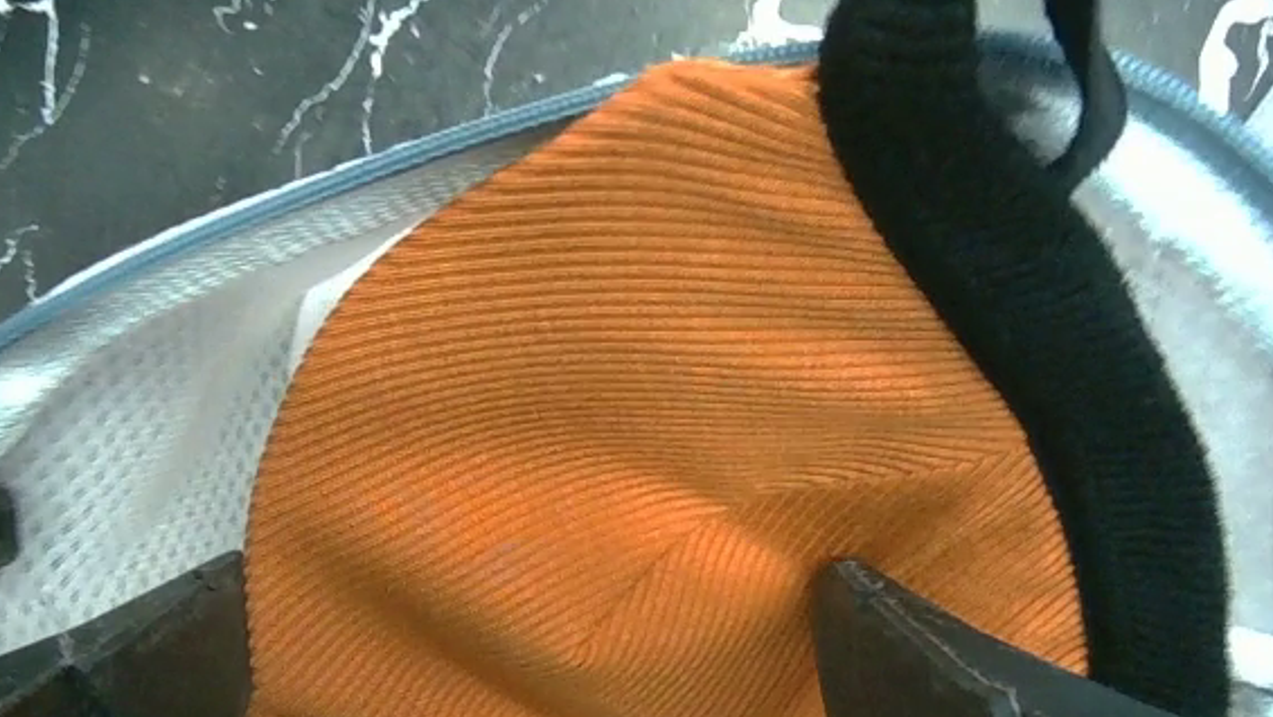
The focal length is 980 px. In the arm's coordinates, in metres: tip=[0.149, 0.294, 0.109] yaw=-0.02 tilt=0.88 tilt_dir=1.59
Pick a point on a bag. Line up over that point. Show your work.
Bag: at (873, 294)
Spot straight below the gripper: (533, 578)
Error right in the image ≈ 0.041 m
Error up in the image ≈ 0.036 m
Image right, in the arm's axes = (cos(yaw), sin(yaw)) = (cos(-0.02), sin(-0.02)) = (1.000, -0.020)
Image up, in the arm's axes = (-sin(yaw), cos(yaw)) = (0.020, 1.000)
Move = error right × image right + error up × image up = 0.041 × (1.000, -0.020) + 0.036 × (0.020, 1.000) = (0.042, 0.035) m
New position = tip + move = (0.149, 0.294) + (0.042, 0.035) = (0.191, 0.329) m
Length of the move = √(0.042² + 0.035²) = 0.055 m
Lined up before the move (within 0.02 m)? 0.055 ≥ 0.02, so no
